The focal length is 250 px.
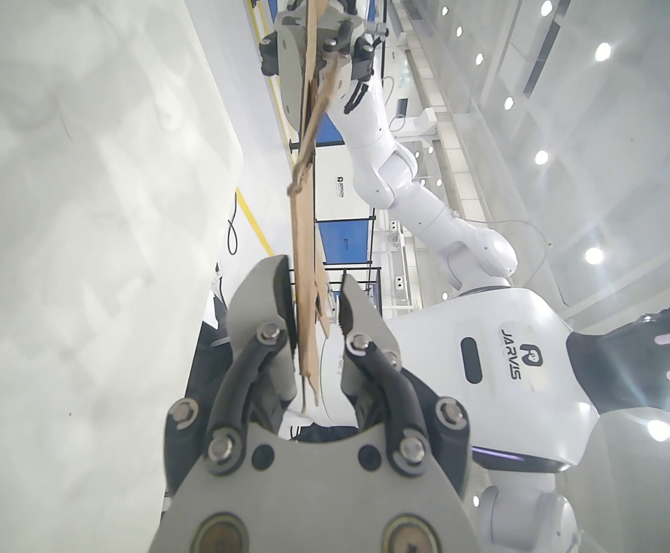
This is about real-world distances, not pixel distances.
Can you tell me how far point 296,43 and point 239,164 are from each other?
1.625 feet

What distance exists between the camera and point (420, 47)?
5.646 m

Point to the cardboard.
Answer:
(303,234)

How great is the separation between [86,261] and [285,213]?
9.816 feet

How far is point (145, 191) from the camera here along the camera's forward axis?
1.025 feet

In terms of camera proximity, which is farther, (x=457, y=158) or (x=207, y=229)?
(x=457, y=158)

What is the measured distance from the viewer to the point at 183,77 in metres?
0.379

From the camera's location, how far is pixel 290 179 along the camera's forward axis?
3.331 meters

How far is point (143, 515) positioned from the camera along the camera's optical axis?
0.929 feet

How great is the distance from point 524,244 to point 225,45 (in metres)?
4.942

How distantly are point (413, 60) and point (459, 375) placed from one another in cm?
777.1

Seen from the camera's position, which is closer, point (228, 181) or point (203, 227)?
point (203, 227)

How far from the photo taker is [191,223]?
41.0 cm

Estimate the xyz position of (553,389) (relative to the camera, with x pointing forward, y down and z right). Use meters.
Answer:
(0.326, 0.150, 0.323)

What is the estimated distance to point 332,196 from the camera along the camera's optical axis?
3932 mm

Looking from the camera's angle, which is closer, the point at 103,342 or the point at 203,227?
the point at 103,342

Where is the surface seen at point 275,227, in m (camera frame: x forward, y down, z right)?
(2.734, -0.590, -0.486)

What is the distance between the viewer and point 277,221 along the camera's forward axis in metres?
2.774
